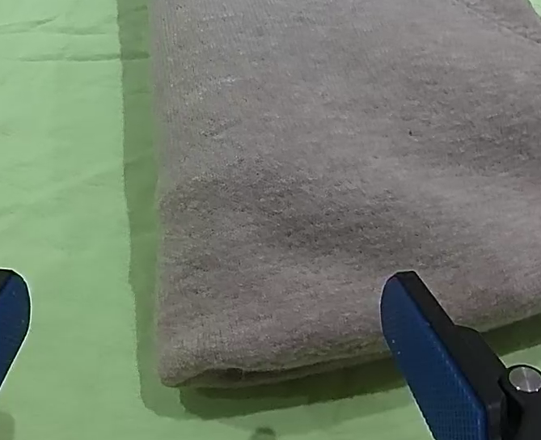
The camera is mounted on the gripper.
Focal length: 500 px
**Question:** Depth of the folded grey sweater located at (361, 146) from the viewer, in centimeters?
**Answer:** 17.3 centimetres

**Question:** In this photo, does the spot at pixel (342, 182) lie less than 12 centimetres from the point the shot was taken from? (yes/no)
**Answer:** no

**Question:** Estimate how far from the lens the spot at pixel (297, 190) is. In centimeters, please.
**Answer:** 16.6 centimetres

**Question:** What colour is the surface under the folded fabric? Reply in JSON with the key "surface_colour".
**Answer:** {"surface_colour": "light green"}

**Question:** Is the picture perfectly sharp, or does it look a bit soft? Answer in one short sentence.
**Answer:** The picture looks a bit soft and grainy.

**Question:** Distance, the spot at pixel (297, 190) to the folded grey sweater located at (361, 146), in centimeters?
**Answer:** 2.9 centimetres

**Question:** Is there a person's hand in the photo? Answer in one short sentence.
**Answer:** No, there is no person's hand in the photo.

